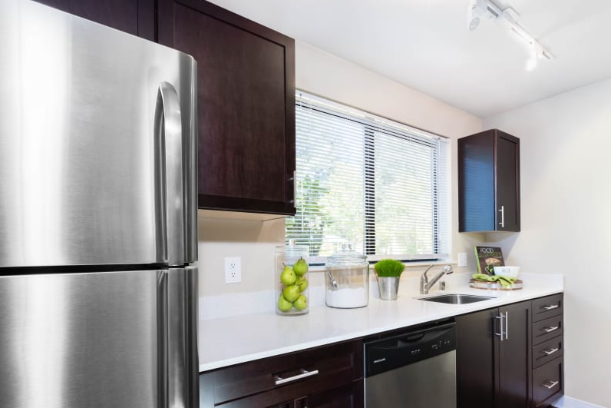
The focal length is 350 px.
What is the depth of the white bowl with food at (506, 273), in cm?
279.1
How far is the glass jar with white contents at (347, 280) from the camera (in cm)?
198.9
